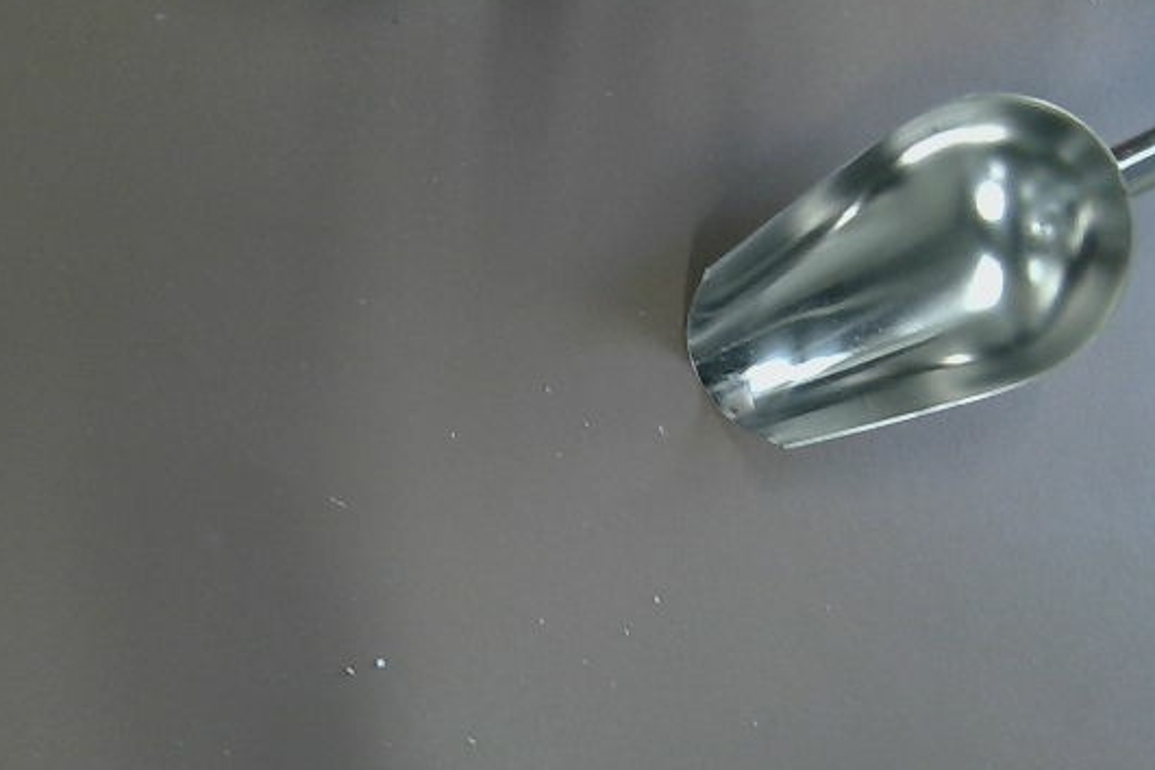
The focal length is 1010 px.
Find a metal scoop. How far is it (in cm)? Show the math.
Location: (953, 264)
Endpoints: (915, 119), (1074, 348)
Size in the image = √((1074 - 915)² + (348 - 119)²) = 279 px
Real size ≈ 9.4 cm
Distance from the camera = focal length · real size / size in the image = 1010 · 9.4 / 279 = 34.0 cm
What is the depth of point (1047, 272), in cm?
34.6
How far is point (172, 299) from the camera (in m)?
0.346
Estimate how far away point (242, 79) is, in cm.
34.3
